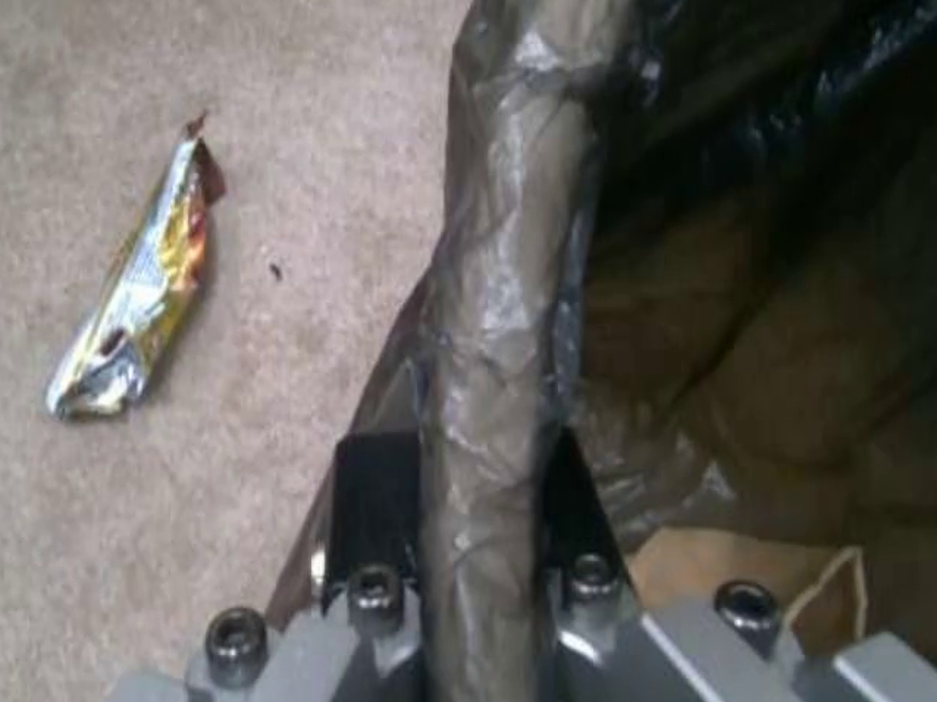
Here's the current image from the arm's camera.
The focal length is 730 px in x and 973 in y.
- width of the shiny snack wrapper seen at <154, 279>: 0.058 m
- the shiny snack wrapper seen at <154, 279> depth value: 0.472 m
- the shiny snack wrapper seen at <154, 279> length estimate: 0.184 m
